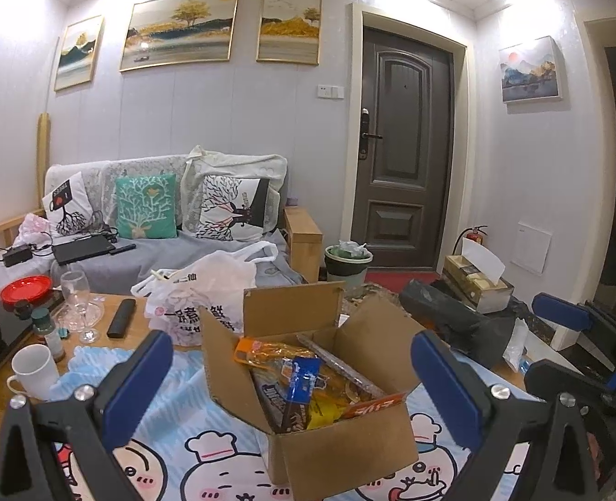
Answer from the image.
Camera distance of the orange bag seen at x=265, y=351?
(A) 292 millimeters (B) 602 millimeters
(A)
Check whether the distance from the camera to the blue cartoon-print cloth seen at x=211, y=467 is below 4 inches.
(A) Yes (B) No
(B)
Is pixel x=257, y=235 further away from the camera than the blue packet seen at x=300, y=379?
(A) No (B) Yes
(B)
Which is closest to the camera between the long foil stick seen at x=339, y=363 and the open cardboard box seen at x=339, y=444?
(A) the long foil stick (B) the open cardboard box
(B)
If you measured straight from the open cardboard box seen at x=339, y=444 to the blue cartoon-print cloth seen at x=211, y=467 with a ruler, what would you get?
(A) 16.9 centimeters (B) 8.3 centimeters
(A)
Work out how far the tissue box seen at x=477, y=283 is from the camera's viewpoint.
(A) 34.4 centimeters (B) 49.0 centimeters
(B)
